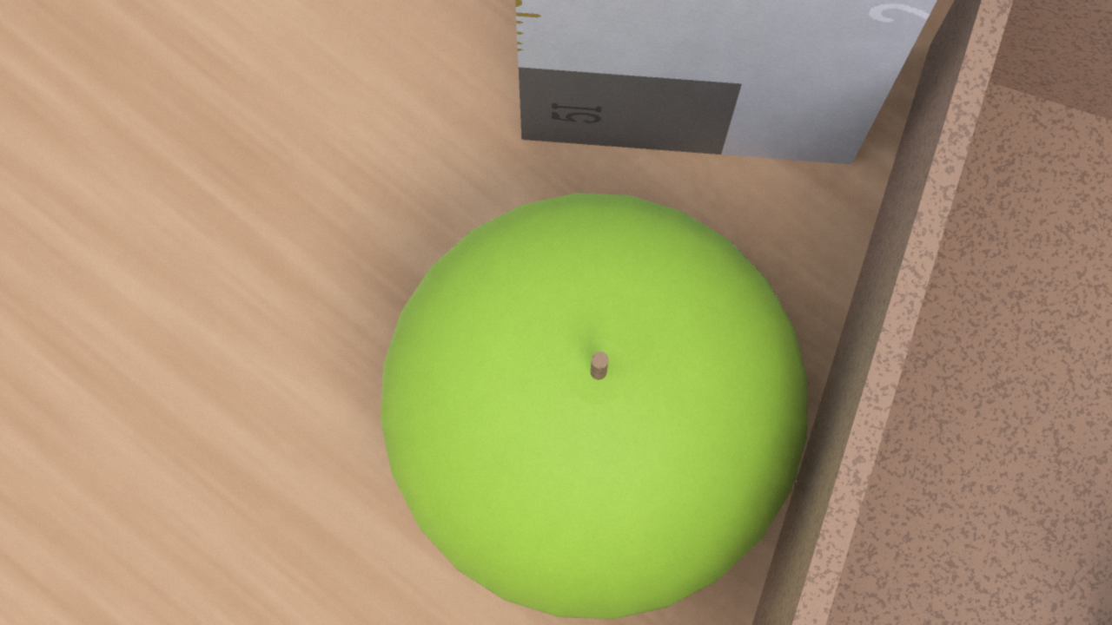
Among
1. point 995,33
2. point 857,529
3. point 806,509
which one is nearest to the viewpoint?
point 995,33

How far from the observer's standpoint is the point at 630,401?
32.2 cm

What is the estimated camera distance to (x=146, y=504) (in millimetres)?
383

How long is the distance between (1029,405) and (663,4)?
0.370 ft

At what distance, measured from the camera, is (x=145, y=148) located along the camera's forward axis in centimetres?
39.5

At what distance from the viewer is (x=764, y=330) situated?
335mm

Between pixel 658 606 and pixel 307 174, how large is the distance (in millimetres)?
107

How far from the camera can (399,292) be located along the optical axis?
390mm

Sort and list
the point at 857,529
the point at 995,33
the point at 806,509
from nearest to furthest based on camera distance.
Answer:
1. the point at 995,33
2. the point at 806,509
3. the point at 857,529

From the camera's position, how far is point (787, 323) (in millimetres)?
344

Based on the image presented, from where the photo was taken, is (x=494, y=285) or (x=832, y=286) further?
(x=832, y=286)

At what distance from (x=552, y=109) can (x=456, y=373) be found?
0.066 metres

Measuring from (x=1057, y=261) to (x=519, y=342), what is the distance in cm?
11.6

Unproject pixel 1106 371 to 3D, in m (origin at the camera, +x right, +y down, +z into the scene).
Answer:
(0.098, 0.010, 0.385)

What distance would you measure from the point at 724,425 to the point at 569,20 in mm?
66

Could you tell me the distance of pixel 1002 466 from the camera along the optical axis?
1.252 feet

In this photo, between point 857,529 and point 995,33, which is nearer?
point 995,33

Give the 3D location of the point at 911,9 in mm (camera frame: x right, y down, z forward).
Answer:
(51, -44, 312)

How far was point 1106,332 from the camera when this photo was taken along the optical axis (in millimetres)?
386

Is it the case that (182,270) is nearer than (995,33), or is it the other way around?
(995,33)

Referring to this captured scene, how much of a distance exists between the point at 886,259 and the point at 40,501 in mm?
154

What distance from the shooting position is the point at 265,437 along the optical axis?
15.16 inches

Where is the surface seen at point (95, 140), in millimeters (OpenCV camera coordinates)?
(-84, -31, 396)
